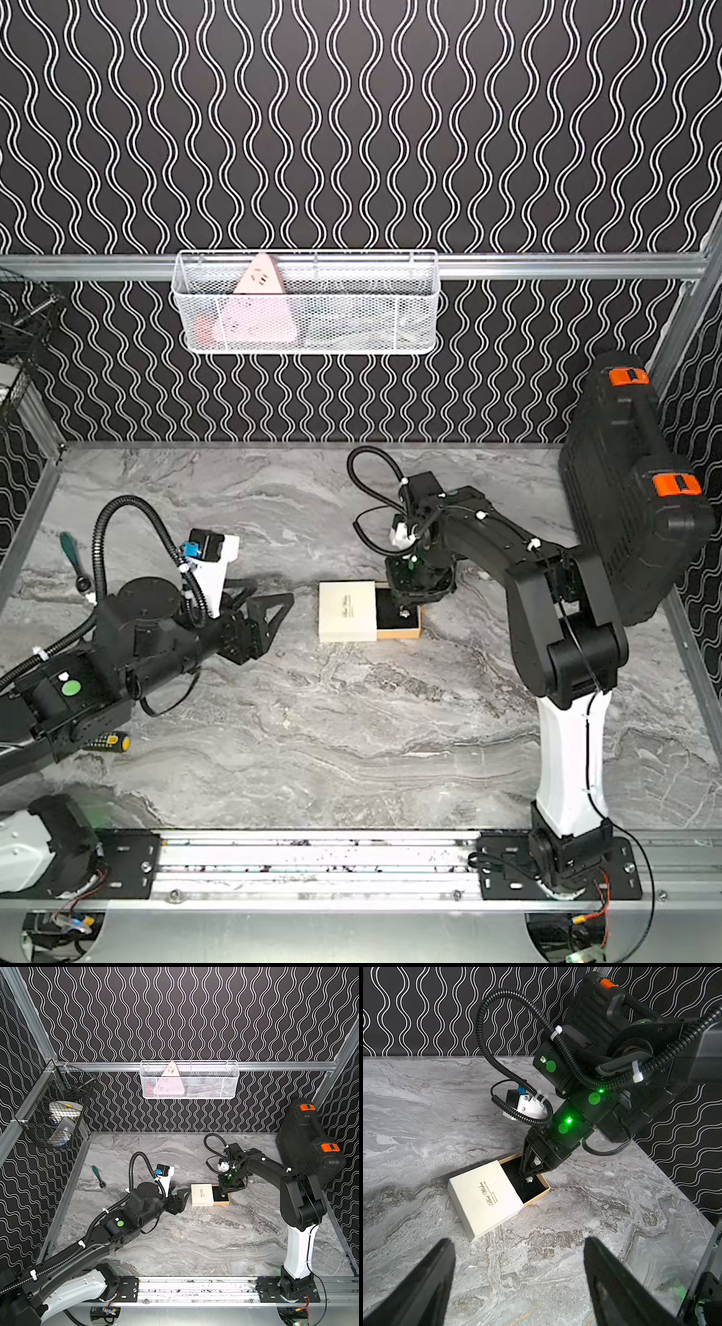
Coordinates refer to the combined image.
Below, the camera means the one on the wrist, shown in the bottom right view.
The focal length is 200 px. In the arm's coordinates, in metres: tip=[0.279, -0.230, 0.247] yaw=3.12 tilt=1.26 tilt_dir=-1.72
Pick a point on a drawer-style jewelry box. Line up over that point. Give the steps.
Drawer-style jewelry box: at (483, 1197)
Where the gripper would land: (453, 1308)
Error right in the image ~ 0.013 m
Error up in the image ~ 0.127 m
Image right, in the arm's axes = (cos(yaw), sin(yaw)) = (cos(3.12), sin(3.12)) = (-1.000, 0.022)
Image up, in the arm's axes = (-sin(yaw), cos(yaw)) = (-0.022, -1.000)
Move = error right * image right + error up * image up = 0.013 * (-1.000, 0.022) + 0.127 * (-0.022, -1.000) = (-0.016, -0.127) m
Target = tip + move = (0.279, -0.230) + (-0.016, -0.127) = (0.263, -0.357) m
Length of the move = sqrt((-0.016)**2 + (-0.127)**2) = 0.128 m
Lined up before moving (within 0.02 m)? 0.128 >= 0.02, so no
